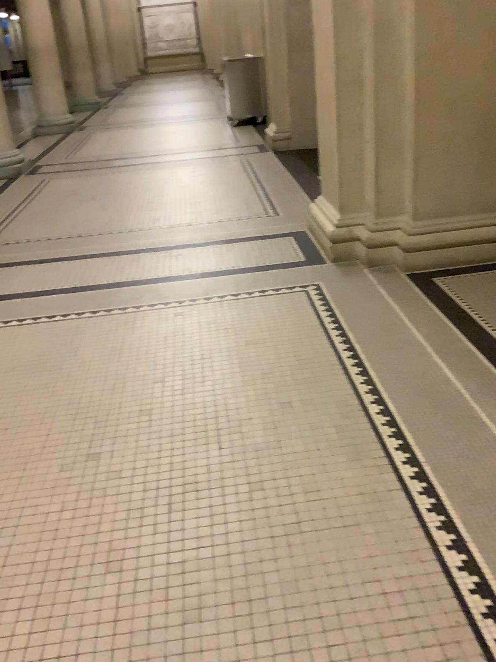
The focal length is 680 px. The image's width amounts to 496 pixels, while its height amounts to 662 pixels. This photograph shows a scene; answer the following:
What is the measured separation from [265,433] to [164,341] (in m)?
1.02

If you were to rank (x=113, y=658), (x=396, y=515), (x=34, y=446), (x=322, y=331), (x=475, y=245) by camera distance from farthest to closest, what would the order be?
(x=475, y=245) → (x=322, y=331) → (x=34, y=446) → (x=396, y=515) → (x=113, y=658)

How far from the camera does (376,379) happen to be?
278 cm

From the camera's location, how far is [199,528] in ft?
6.73

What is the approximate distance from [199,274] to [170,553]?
2452mm

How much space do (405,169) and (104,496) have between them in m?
2.57

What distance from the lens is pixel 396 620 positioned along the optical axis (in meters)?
1.67

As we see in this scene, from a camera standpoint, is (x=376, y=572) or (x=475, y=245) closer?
(x=376, y=572)

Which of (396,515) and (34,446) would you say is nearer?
(396,515)

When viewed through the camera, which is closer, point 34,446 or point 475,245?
point 34,446

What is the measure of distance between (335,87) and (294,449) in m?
2.61

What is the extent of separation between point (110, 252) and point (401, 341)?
2.48m

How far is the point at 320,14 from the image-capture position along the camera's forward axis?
396 cm

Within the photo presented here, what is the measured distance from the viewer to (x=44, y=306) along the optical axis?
3969 millimetres

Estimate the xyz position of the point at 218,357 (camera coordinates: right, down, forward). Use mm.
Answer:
(-136, 120, 3113)

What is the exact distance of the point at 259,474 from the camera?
2.27 m

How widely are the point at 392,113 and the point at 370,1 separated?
599mm

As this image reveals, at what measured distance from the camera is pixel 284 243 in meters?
4.62

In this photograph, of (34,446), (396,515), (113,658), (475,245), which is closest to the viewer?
(113,658)

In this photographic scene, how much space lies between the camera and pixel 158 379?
297 centimetres

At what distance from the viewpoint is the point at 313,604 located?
5.71 ft

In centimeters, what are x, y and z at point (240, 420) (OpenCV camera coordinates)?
(-3, 34, 260)

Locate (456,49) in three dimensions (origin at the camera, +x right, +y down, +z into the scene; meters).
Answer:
(1.10, -1.49, 3.53)
